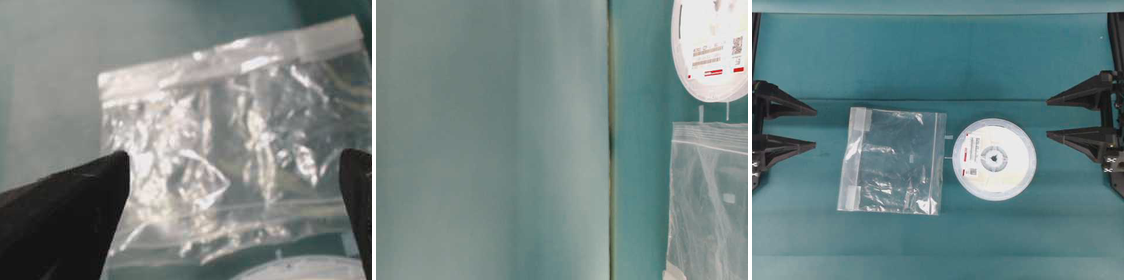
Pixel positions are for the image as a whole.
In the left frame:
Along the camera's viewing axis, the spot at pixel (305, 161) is 48 centimeters out.
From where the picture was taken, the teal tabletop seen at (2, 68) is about 67 centimeters away.
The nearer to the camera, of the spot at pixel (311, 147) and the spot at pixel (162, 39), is the spot at pixel (311, 147).
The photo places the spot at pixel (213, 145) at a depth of 51 centimeters.
